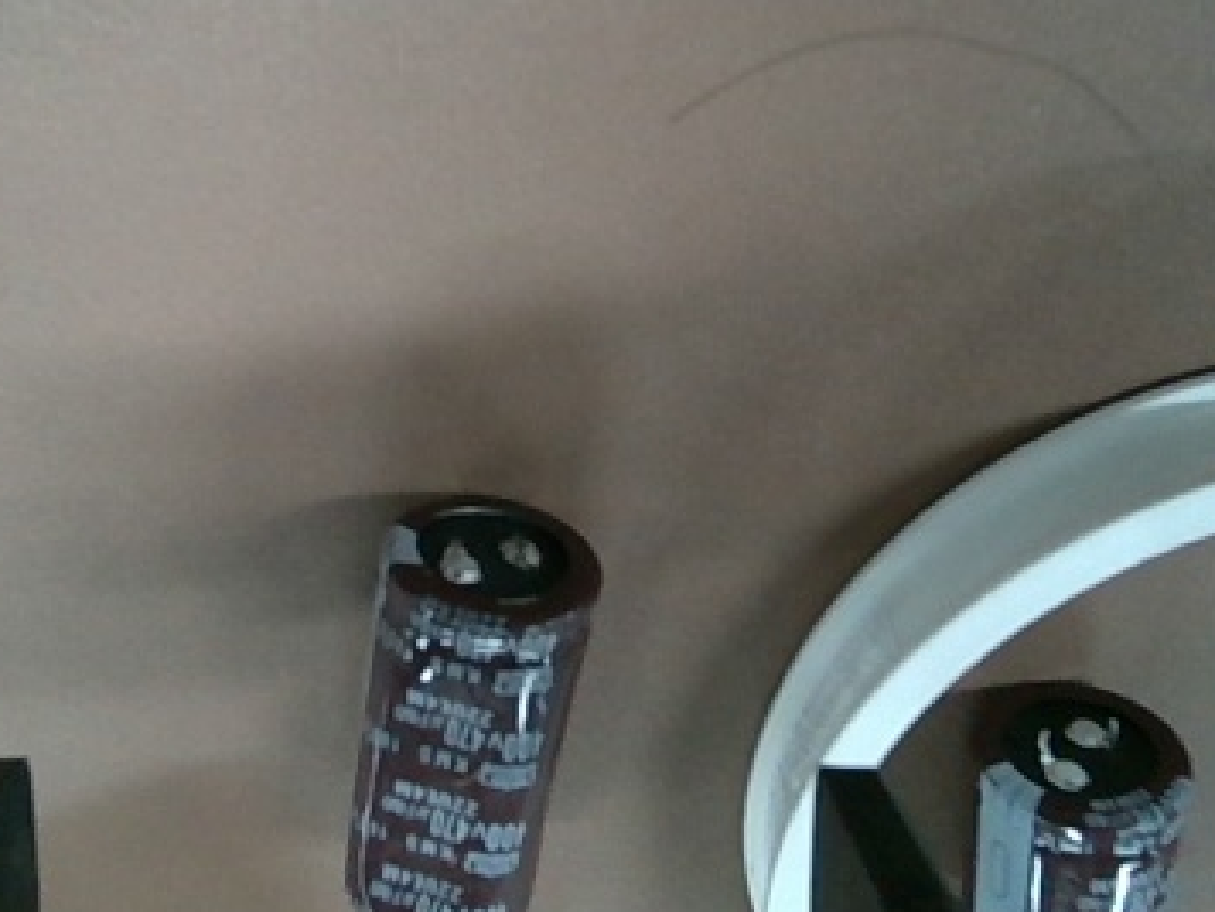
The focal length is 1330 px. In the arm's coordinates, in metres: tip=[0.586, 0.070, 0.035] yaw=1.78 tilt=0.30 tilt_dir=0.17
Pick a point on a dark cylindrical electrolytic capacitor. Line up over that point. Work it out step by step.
Dark cylindrical electrolytic capacitor: at (482, 602)
Where the gripper would land: (430, 751)
Error right in the image ~ 0.008 m
Error up in the image ~ 0.024 m
Image right, in the arm's axes = (cos(yaw), sin(yaw)) = (cos(1.78), sin(1.78)) = (-0.208, 0.978)
Image up, in the arm's axes = (-sin(yaw), cos(yaw)) = (-0.978, -0.208)
Move = error right * image right + error up * image up = 0.008 * (-0.208, 0.978) + 0.024 * (-0.978, -0.208) = (-0.025, 0.003) m
New position = tip + move = (0.586, 0.070) + (-0.025, 0.003) = (0.561, 0.073) m
Distance to move = sqrt((-0.025)**2 + 0.003**2) = 0.025 m
Lined up already (within 0.02 m)? 0.025 >= 0.02, so no
